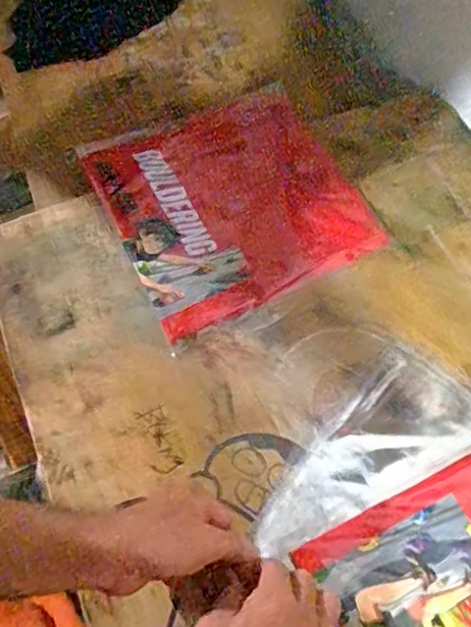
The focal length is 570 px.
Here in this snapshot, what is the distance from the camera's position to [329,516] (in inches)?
20.21

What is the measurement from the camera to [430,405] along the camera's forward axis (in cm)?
55.9

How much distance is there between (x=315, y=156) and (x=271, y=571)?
1.472 feet

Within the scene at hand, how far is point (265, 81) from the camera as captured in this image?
720 millimetres

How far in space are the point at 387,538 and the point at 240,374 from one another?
0.193 meters

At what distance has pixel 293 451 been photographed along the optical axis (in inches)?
21.34

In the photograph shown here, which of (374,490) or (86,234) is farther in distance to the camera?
(86,234)

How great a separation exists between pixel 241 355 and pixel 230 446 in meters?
0.089

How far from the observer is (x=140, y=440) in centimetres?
53.7

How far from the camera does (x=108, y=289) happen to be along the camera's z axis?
59.2 cm

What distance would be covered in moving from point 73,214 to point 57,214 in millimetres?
18

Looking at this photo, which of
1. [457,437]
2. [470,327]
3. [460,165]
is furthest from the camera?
[460,165]

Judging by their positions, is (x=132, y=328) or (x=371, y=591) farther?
(x=132, y=328)

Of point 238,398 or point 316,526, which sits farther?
point 238,398

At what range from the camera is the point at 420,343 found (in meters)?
0.588

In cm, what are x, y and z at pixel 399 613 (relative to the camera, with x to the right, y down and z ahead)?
(13.1, 23.8, 47.8)

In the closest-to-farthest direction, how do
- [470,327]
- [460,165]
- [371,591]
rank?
[371,591], [470,327], [460,165]

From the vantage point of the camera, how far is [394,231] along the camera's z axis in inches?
25.31

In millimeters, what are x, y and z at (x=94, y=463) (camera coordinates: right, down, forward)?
(-127, 134, 529)

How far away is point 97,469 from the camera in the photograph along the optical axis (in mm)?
526

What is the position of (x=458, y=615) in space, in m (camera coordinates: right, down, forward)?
(0.179, 0.242, 0.483)

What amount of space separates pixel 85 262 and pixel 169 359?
0.142 m

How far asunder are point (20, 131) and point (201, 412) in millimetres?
522
